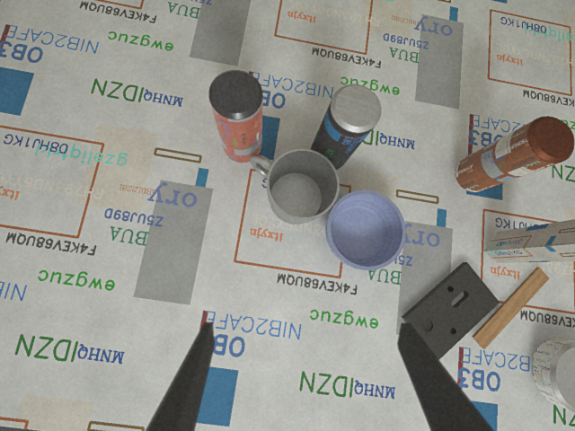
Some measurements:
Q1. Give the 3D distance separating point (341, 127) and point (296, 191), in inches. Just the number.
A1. 5

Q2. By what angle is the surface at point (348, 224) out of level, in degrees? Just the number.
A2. 0

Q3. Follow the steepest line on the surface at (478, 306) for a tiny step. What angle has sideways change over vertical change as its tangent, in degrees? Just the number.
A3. 90

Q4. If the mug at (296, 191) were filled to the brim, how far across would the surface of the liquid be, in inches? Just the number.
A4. 3

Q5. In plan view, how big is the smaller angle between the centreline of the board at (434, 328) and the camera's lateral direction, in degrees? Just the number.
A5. 37

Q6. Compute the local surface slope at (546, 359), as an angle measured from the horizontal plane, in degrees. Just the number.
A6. 90

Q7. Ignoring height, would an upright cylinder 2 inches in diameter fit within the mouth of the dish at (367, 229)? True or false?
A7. true

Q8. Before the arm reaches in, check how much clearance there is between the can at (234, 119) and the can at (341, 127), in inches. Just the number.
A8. 3

